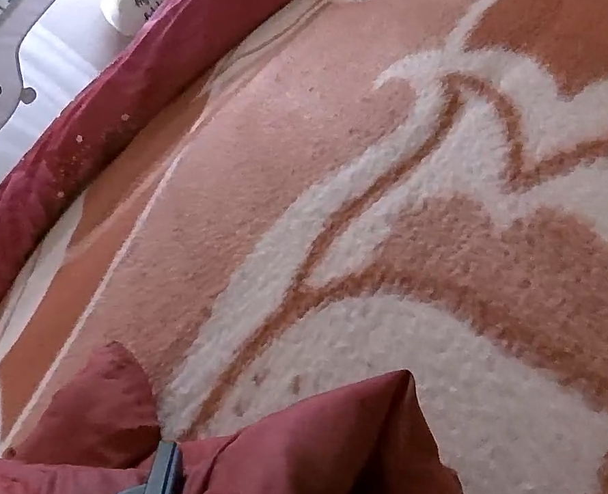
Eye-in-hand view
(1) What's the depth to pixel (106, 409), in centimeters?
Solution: 19.9 centimeters
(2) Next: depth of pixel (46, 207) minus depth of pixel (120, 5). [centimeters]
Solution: -37.0 centimeters
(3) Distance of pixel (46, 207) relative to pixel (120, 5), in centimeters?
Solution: 74.2 centimeters
